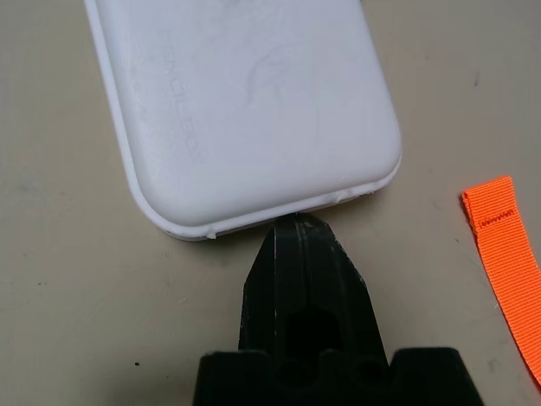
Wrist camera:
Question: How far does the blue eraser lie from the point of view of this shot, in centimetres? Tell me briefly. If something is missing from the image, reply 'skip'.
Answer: skip

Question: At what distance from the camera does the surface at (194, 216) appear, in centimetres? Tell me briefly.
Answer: The surface at (194, 216) sits 9.4 centimeters from the camera.

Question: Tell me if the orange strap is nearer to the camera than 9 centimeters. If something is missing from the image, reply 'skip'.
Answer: nope

